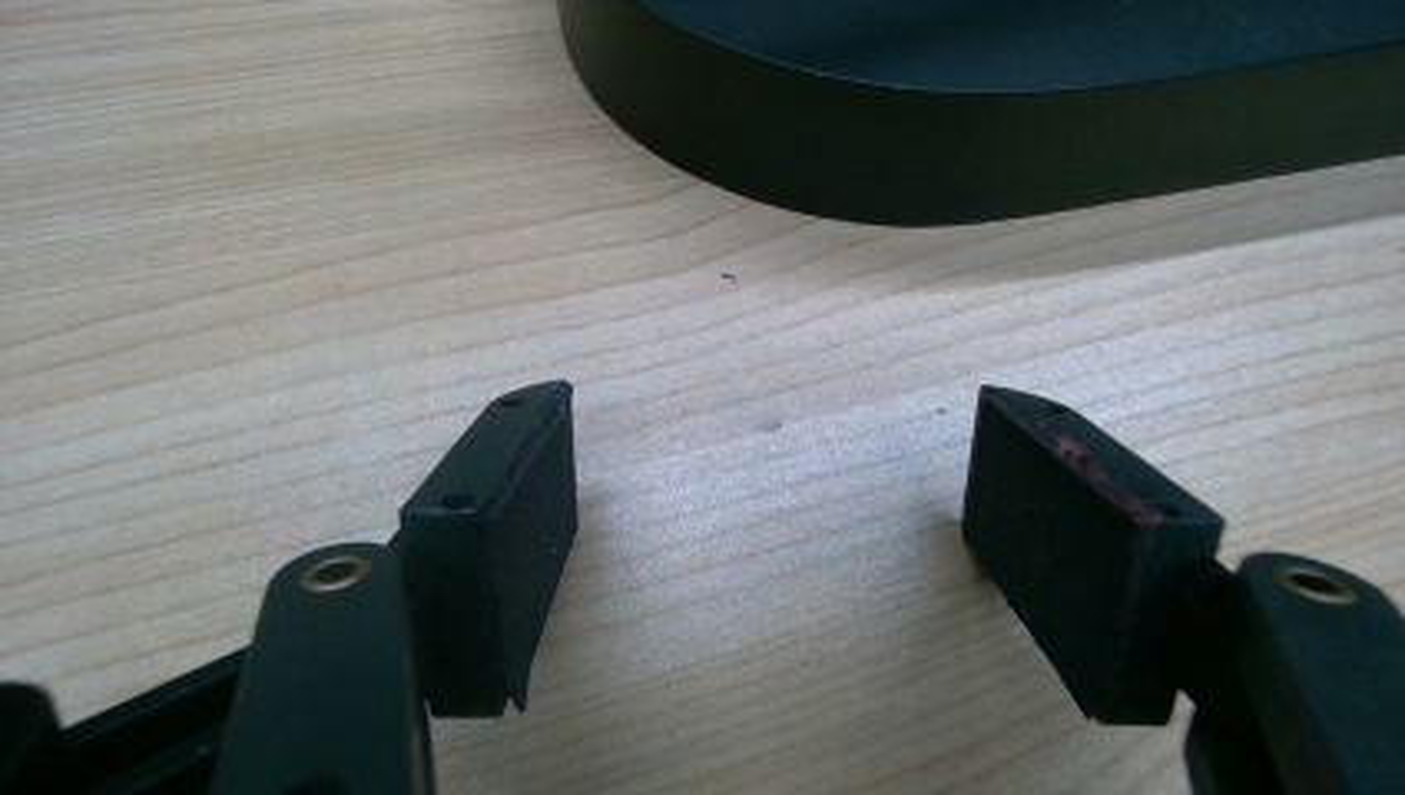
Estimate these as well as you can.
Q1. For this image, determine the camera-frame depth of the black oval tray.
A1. about 11 cm

